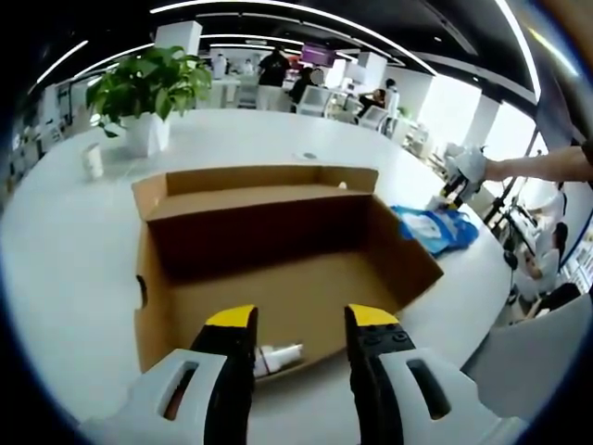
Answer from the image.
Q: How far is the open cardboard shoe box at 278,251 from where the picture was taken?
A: 26.3 cm
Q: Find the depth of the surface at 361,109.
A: 277.8 cm
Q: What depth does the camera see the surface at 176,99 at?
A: 31.2 cm
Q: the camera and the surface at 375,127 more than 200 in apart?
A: no
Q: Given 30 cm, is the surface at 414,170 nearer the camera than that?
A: no
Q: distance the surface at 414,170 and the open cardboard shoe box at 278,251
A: 72.8 cm
